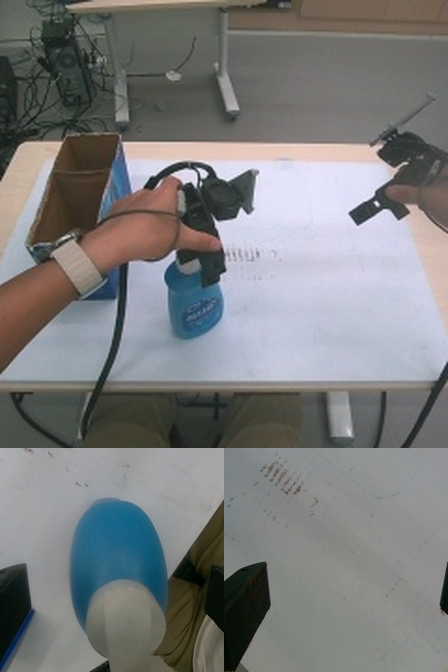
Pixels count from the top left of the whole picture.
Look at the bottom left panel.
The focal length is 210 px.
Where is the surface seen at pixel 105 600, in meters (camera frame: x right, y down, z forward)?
(-0.003, 0.016, 0.081)

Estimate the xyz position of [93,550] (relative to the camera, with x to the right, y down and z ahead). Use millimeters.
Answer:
(-9, -4, 97)

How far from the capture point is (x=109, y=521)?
4.10 inches

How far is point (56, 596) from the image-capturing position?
286 millimetres

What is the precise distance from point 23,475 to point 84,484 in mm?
74

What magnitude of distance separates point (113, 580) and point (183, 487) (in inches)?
8.17

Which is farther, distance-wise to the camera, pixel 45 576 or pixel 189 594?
pixel 189 594

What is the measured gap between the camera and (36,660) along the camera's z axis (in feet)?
1.046

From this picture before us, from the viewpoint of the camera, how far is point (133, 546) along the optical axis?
9.8 centimetres

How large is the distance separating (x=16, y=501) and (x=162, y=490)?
179 mm

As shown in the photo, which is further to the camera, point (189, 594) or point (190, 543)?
point (189, 594)

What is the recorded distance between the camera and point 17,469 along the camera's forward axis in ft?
0.771

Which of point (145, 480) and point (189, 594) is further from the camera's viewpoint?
point (189, 594)

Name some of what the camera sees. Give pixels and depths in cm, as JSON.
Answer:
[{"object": "white cap", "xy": [127, 631], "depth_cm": 7.7}]

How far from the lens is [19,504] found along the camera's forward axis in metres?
0.246

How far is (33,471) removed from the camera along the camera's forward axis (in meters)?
0.237

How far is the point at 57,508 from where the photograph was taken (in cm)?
25.1

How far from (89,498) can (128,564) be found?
17.9 centimetres
